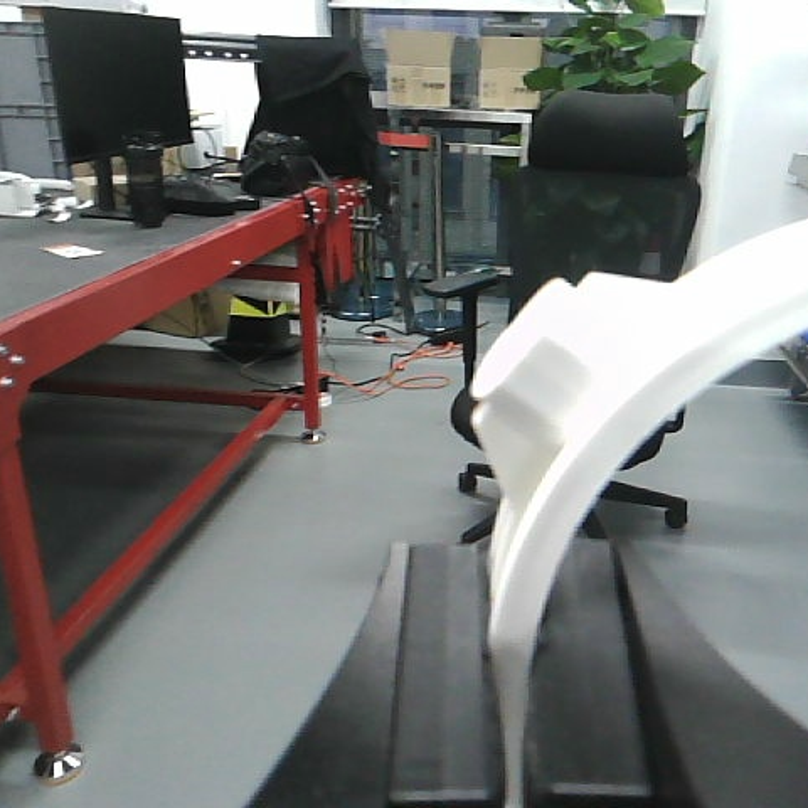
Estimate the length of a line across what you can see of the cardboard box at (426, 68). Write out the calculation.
Physical span ≈ 25.3 cm
Edge pixels: (387, 67), (449, 70)
Apparent span = √((449 − 387)² + (70 − 67)²) = 62 px
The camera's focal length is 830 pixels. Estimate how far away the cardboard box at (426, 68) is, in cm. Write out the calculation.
Depth = focal length × physical span / apparent span = 830 × 25.3 / 62 = 338.7 cm
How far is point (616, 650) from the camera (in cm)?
8.7
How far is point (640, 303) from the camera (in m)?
0.096
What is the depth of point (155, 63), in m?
2.006
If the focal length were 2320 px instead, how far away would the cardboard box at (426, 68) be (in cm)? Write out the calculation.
Depth = focal length × physical span / apparent span = 2320 × 25.3 / 62 = 946.7 cm
